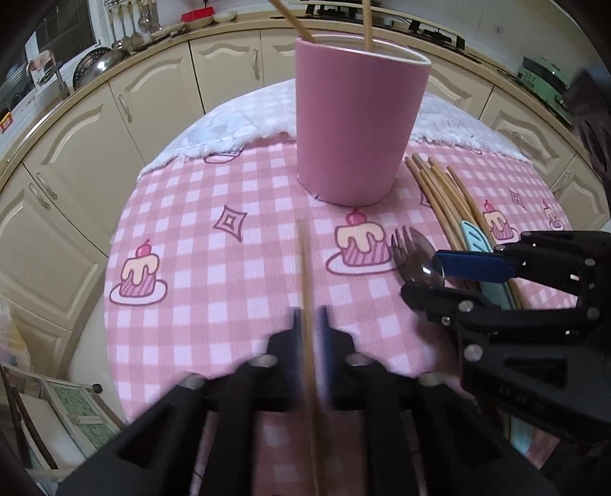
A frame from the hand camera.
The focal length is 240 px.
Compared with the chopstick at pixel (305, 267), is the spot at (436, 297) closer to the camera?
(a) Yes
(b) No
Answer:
(a)
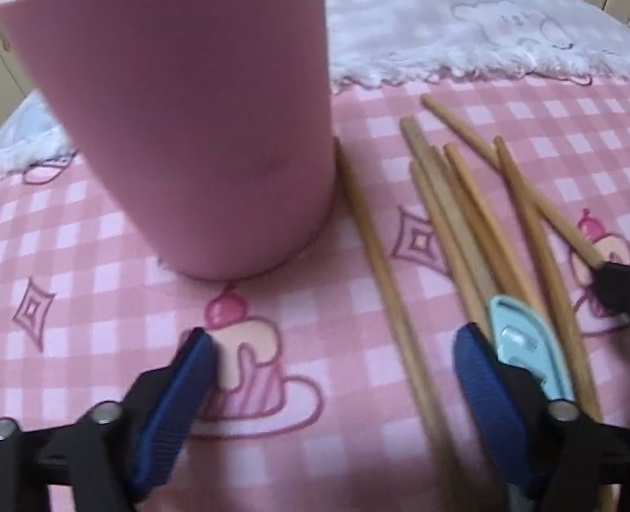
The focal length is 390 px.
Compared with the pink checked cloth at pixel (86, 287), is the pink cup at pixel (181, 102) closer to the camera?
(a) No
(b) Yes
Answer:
(b)
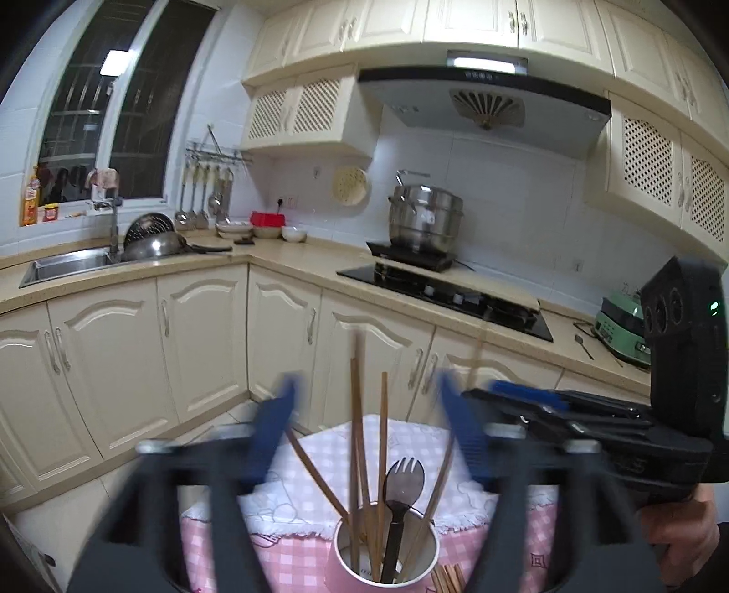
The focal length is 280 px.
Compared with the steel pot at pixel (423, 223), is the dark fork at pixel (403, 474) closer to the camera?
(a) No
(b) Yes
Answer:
(b)
